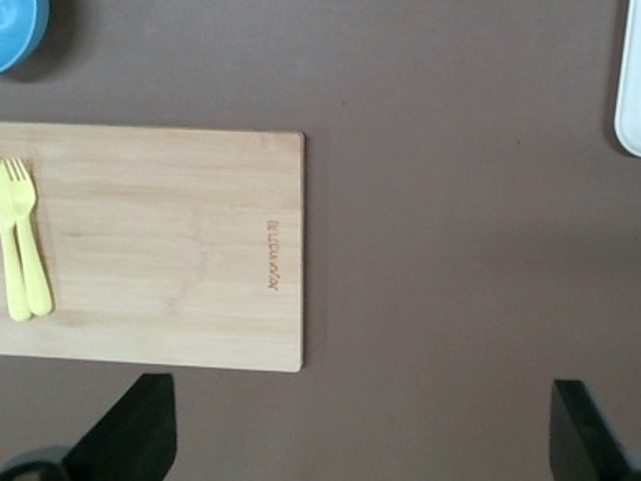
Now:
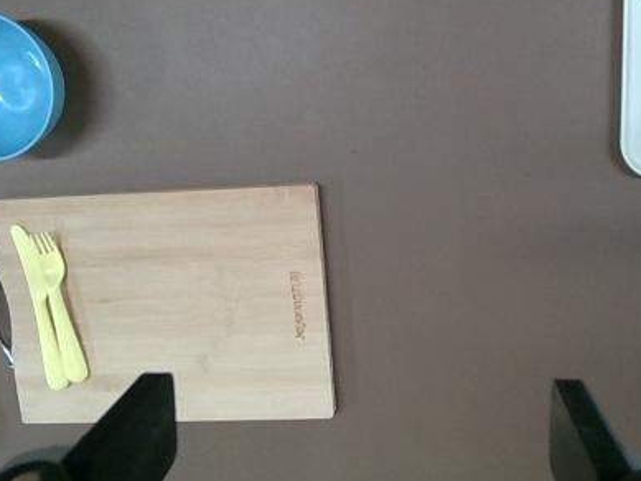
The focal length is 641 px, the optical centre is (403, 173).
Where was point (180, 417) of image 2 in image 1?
[144, 359]
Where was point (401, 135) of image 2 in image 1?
[393, 91]
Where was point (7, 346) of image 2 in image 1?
out of view
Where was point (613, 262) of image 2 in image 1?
[595, 239]
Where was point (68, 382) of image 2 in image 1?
[31, 315]
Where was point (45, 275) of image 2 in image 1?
[14, 203]
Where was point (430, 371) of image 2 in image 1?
[402, 333]
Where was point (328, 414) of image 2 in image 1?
[294, 368]
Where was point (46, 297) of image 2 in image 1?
[14, 226]
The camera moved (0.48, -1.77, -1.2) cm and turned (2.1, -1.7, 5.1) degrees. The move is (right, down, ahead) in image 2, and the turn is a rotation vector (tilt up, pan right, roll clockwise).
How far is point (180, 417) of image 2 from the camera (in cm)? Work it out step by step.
Same point in image 1: (144, 359)
Lens distortion: small
Corrected for the turn = (144, 359) rotated by (-2.1, 1.7, -5.1) degrees = (181, 404)
Parallax in y = 404 - 417 = -13 px
Pixels from centre = 404 - 173 = 231 px
Depth = (focal length * move down - pixels from centre * move ahead) / parallax = (641 * (-1.77) - 231 * (-1.2)) / (-13) = (-1134.57 - (-277.2)) / (-13) = -857.37 / (-13) = 66.0 cm
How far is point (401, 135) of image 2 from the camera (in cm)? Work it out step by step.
Same point in image 1: (393, 91)
Lens distortion: small
Corrected for the turn = (393, 91) rotated by (-2.1, 1.7, -5.1) degrees = (406, 115)
Parallax in y = 115 - 135 = -20 px
Pixels from centre = 115 - 173 = -58 px
Depth = (focal length * move down - pixels from centre * move ahead) / parallax = (641 * (-1.77) - (-58) * (-1.2)) / (-20) = (-1134.57 - 69.6) / (-20) = -1204.17 / (-20) = 60.2 cm
